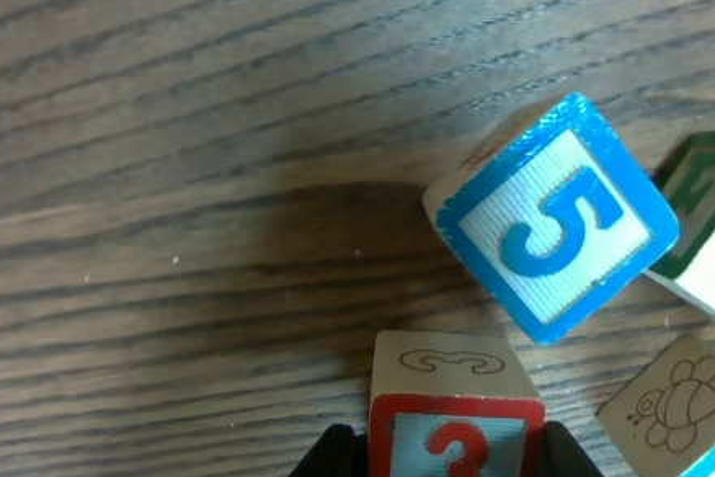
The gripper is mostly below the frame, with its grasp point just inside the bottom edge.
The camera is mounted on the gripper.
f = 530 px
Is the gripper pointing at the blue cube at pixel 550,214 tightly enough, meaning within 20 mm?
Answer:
no
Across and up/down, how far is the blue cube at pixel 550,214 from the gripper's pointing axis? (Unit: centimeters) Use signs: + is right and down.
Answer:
(1.9, -4.3)
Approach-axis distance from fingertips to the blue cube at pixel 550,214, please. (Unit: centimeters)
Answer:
0.7
